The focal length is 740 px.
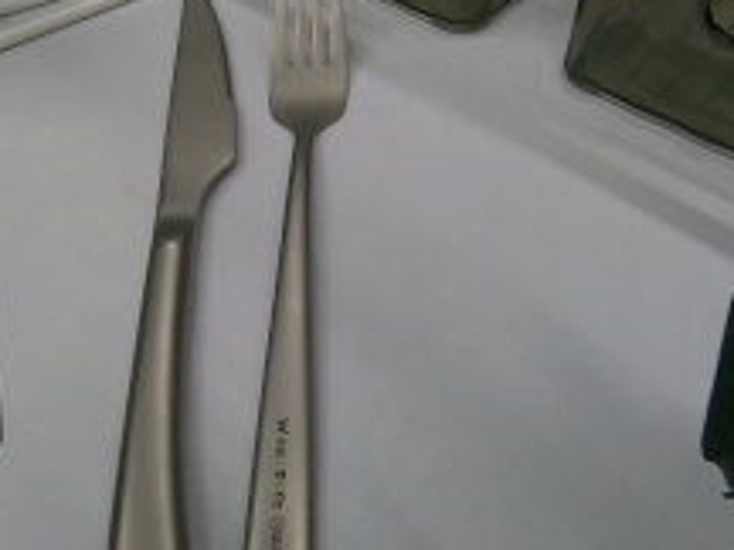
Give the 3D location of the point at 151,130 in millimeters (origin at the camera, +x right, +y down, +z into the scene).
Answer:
(-65, -43, 214)

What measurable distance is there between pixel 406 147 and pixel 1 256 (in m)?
0.114

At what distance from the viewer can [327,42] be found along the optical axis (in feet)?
0.776

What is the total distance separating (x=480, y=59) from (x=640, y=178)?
6.3 centimetres

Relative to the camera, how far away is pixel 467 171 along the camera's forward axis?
20.2 centimetres

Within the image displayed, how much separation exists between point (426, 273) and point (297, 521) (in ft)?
0.220

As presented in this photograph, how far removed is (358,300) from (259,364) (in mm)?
28

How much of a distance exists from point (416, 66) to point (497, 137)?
39mm

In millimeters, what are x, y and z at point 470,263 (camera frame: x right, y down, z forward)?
(24, -3, 184)

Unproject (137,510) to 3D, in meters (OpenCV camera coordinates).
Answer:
(-0.046, 0.047, 0.143)

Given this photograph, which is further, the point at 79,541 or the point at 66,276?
the point at 66,276

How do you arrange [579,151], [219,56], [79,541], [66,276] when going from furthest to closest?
[219,56], [579,151], [66,276], [79,541]

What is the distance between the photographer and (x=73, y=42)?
0.793ft

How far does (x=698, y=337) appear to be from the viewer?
0.559 feet

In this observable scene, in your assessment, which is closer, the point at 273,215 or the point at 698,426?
the point at 698,426

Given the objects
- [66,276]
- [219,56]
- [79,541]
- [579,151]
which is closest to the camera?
[79,541]

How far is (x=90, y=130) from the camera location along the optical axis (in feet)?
0.704

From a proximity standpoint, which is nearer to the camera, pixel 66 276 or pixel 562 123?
pixel 66 276

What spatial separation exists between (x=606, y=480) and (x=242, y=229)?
0.102m

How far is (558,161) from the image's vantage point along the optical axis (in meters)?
0.204

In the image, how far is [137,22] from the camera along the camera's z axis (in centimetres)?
24.8

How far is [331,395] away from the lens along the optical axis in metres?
0.162

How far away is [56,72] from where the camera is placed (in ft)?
0.760
